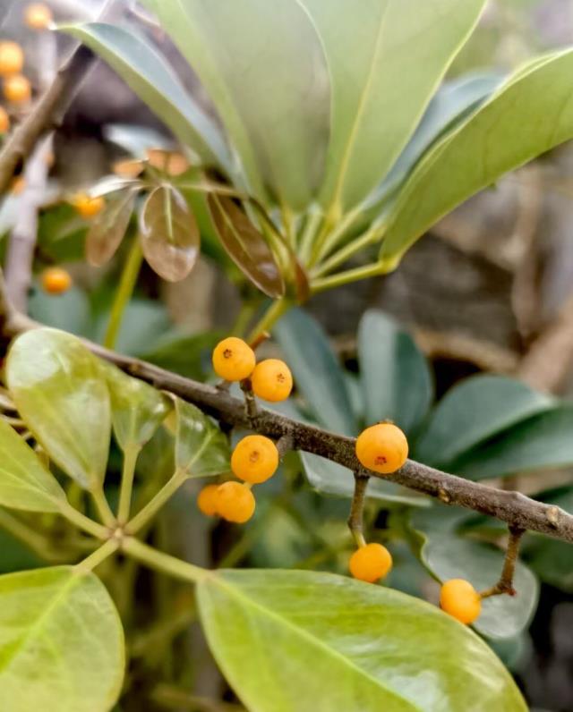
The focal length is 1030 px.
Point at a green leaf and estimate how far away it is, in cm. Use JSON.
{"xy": [154, 85], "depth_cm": 14.8}
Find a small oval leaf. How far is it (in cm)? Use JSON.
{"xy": [62, 402], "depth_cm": 12.0}
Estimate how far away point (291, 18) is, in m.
0.136
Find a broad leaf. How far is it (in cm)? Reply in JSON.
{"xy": [345, 648], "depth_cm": 11.1}
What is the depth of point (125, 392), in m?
0.127
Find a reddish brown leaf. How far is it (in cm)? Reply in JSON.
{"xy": [245, 245], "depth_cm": 14.1}
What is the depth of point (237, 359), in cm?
11.8
